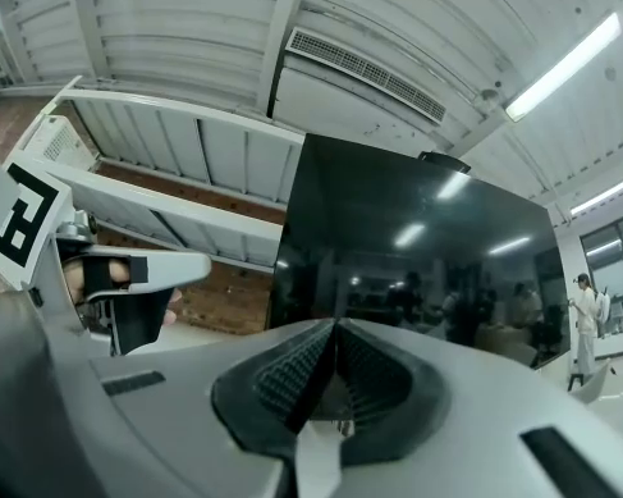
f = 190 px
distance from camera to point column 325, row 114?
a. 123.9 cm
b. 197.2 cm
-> a.
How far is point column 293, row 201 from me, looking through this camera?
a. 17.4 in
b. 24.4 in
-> a.
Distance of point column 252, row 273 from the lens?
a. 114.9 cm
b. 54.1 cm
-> a.
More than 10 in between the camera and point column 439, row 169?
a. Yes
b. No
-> a.
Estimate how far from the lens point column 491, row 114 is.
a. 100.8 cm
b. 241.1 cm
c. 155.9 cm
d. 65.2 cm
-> a.
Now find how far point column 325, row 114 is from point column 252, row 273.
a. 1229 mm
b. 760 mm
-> a.
